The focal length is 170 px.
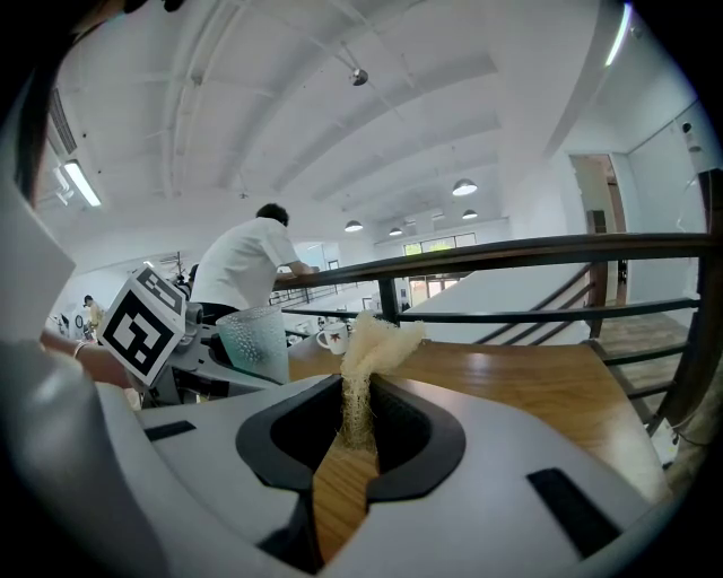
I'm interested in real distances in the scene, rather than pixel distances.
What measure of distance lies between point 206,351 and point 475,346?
586 millimetres

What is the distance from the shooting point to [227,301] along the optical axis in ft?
2.261

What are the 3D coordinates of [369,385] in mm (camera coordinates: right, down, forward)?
(7, 57, 93)

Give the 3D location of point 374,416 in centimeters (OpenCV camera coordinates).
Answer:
(1.0, 7.7, 9.0)

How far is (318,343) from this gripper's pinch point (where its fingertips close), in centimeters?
59.7

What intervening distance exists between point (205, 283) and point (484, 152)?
5.030 metres

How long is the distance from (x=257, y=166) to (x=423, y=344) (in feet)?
12.510

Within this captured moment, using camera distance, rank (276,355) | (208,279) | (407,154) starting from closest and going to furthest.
(276,355)
(208,279)
(407,154)

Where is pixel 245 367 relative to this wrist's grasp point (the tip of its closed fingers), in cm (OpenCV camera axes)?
(-10.7, 2.6, 4.0)

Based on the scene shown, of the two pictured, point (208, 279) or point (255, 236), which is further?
point (255, 236)

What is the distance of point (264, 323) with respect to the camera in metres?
0.155

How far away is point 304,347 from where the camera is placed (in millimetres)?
646

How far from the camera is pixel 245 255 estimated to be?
76.5 centimetres

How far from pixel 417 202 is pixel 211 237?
205.54 inches

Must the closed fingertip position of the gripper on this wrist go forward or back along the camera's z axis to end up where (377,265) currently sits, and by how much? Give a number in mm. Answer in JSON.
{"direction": "forward", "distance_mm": 544}

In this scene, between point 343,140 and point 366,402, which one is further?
point 343,140

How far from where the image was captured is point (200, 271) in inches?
27.06

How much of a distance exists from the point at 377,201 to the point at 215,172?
4063mm

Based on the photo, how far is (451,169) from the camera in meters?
3.334

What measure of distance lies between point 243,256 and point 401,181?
14.260 ft

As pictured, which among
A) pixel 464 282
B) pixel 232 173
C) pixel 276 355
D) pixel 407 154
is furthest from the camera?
pixel 407 154

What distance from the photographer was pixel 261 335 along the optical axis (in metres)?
0.153

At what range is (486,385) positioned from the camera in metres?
0.279

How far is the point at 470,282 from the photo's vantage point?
159.8 cm

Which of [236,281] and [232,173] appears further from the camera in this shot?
[232,173]

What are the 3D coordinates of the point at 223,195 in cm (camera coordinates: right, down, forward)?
(-264.5, -184.1, 257.6)

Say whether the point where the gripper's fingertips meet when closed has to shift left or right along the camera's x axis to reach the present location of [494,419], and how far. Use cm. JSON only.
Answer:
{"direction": "right", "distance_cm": 6.0}
